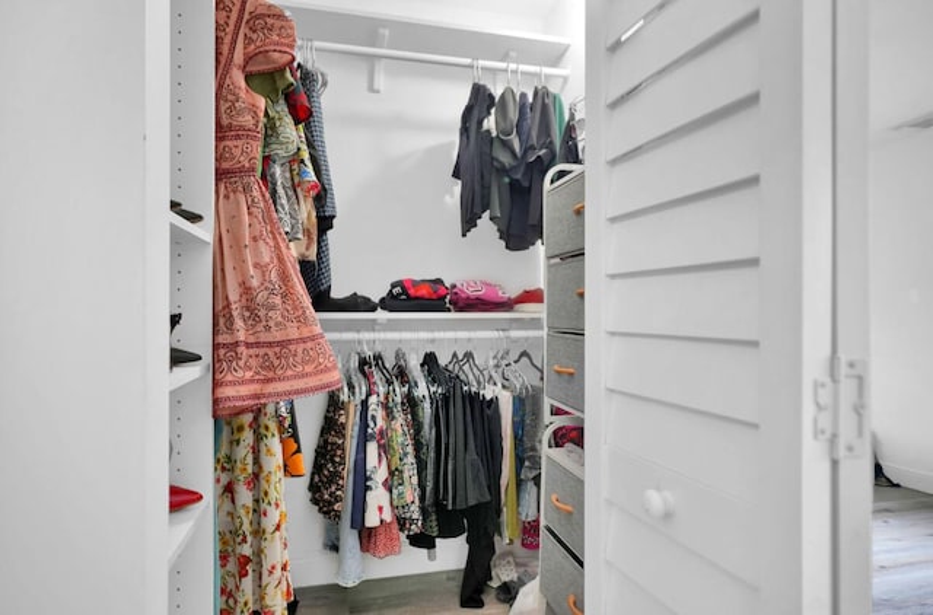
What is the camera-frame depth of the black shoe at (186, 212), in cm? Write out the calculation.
Opposite edges: (169, 203), (202, 221)
Actual span across the view ≈ 6.8 cm
Span in the image = sqrt((202 - 169)^2 + (221 - 203)^2) = 38 px
Focal length ≈ 530 px
Depth = focal length * actual span / span in the image = 530 * 6.8 / 38 = 94.8 cm
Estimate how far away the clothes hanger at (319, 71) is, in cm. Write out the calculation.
Opposite edges: (311, 40), (324, 93)
Actual span across the view ≈ 21.0 cm
Span in the image = sqrt((324 - 311)^2 + (93 - 40)^2) = 55 px
Depth = focal length * actual span / span in the image = 530 * 21.0 / 55 = 202.4 cm
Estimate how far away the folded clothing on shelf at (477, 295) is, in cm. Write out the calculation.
Opposite edges: (449, 297), (511, 297)
Actual span across the view ≈ 28.1 cm
Span in the image = 511 - 449 = 62 px
Depth = focal length * actual span / span in the image = 530 * 28.1 / 62 = 240.2 cm
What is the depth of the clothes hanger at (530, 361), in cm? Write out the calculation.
Opposite edges: (514, 359), (544, 378)
Actual span across the view ≈ 17.3 cm
Span in the image = sqrt((544 - 514)^2 + (378 - 359)^2) = 36 px
Depth = focal length * actual span / span in the image = 530 * 17.3 / 36 = 254.7 cm
